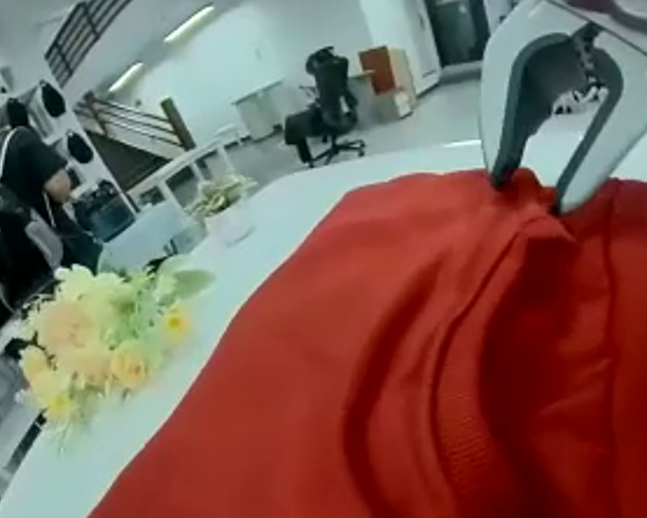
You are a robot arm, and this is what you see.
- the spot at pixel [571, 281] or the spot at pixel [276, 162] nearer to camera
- the spot at pixel [571, 281]
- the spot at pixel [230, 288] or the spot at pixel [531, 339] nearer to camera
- the spot at pixel [531, 339]
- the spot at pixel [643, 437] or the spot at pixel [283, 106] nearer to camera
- the spot at pixel [643, 437]
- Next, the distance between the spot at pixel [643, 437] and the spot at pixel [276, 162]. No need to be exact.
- Estimated: 5.06m.
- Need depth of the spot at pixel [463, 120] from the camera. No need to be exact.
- I'd say 3.82m.
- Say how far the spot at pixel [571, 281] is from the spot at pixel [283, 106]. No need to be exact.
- About 6.21m apart.
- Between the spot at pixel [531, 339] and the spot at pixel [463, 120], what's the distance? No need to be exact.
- Around 4.27m, point to point.
